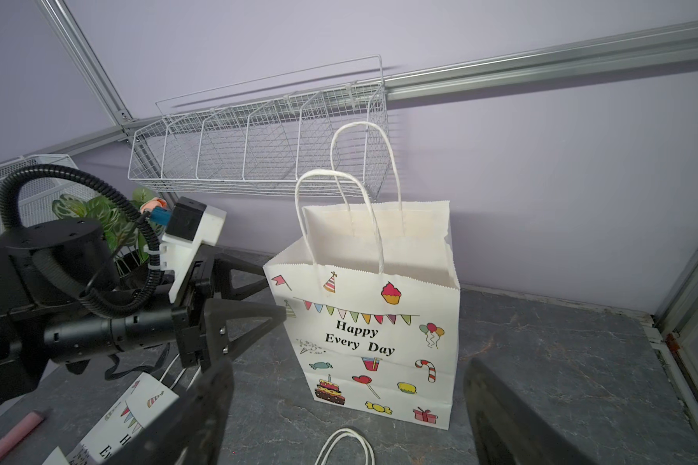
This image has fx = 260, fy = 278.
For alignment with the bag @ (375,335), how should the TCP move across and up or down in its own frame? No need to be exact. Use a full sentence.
In the tool frame, pointing the fingers straight at the bag @ (375,335) calls for a shift of 3 cm right and 14 cm down.

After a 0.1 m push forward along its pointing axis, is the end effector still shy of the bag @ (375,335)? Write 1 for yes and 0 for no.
1

